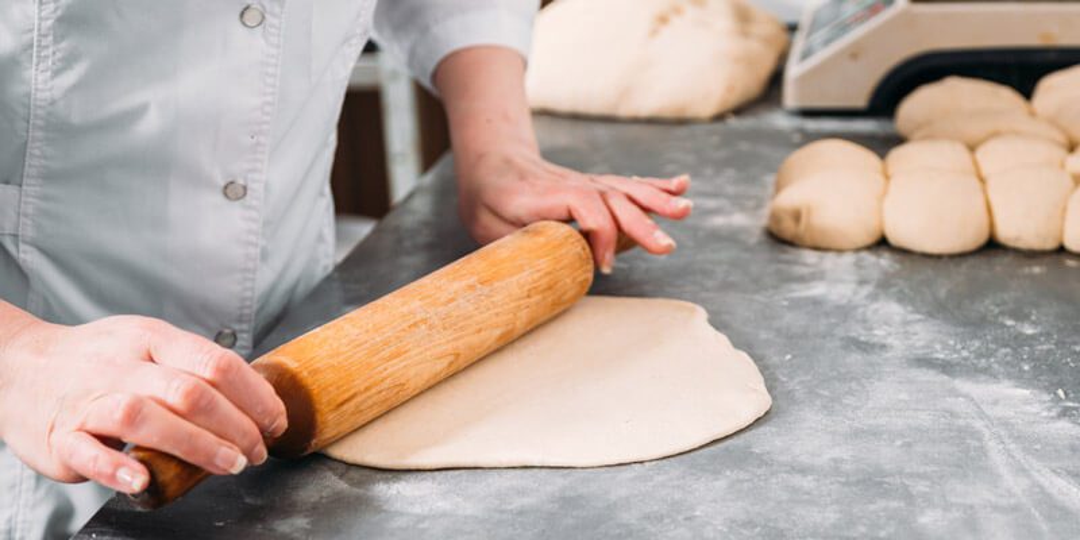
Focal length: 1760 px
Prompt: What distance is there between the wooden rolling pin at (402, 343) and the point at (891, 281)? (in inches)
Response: 15.8 inches

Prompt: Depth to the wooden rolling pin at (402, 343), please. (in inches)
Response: 40.8 inches

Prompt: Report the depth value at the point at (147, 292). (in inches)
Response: 46.2 inches

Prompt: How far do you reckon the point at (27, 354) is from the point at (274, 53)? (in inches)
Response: 11.8 inches

